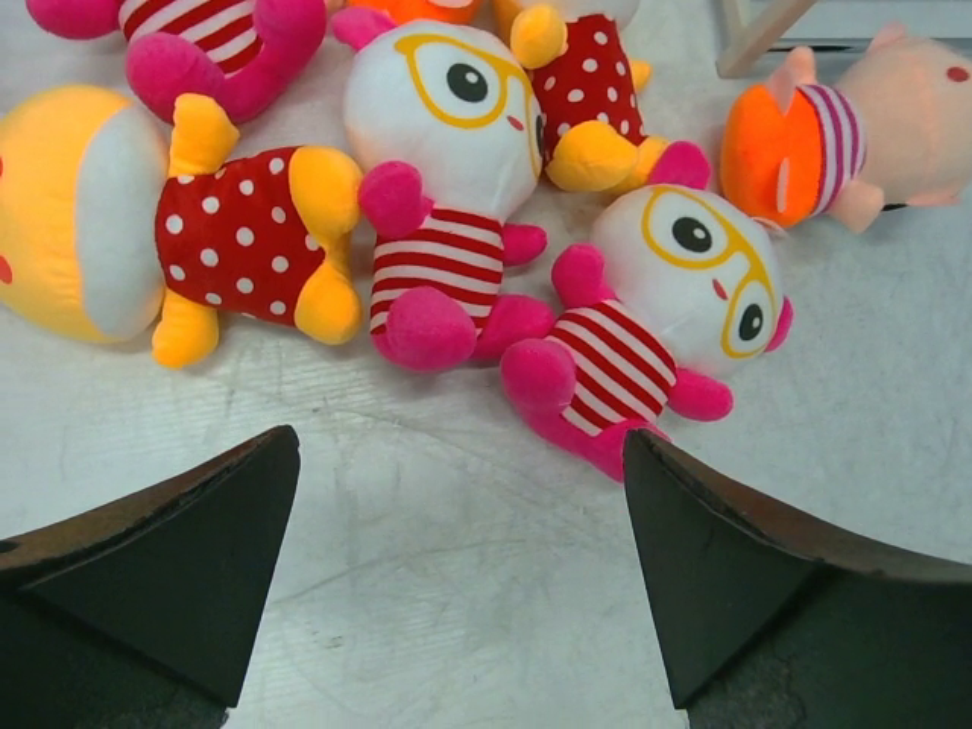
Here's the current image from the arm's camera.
**Question:** Pushing the polka-dot doll at [599, 148] away from the shelved pink doll at [234, 52]: left or right, camera view?
**Answer:** right

**Question:** If a card slides sideways across the lens and the polka-dot doll at [599, 148] is still visible after the shelved pink doll at [234, 52] is hidden, which side did the card come from, right or left?
**Answer:** left

